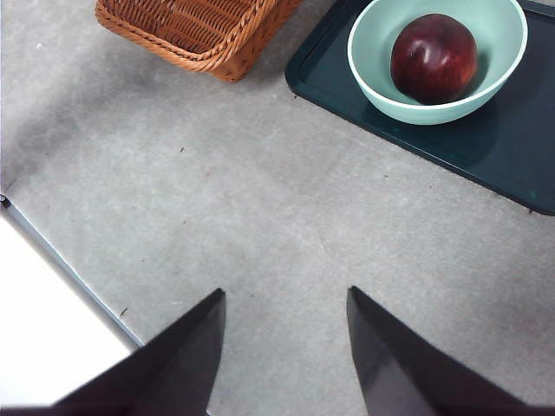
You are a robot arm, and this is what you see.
- Would moving the gripper 9 cm in its pointing direction leave it still before the teal bowl at x=496, y=22?
- Yes
- How far is the teal bowl at x=496, y=22 laterally from where the fingertips are?
- 15.5 cm to the right
- how far sideways is the dark tray at x=499, y=146 from the tool tip
- 16.2 cm to the right
- Depth estimate for the dark tray at x=499, y=146, please.
- 29.6 cm
